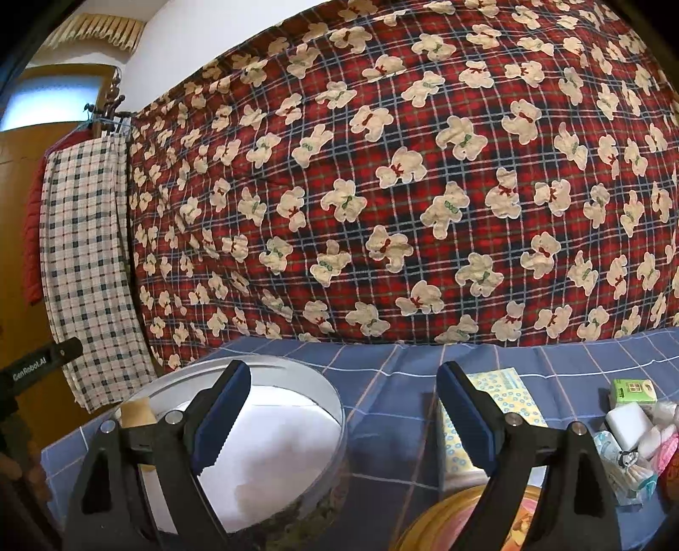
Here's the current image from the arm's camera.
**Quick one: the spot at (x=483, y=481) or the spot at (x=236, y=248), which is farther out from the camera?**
spot at (x=236, y=248)

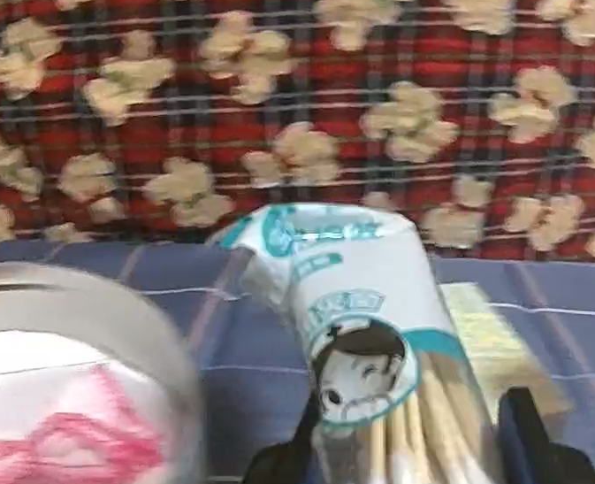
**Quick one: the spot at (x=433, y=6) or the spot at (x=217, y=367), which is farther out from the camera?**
spot at (x=433, y=6)

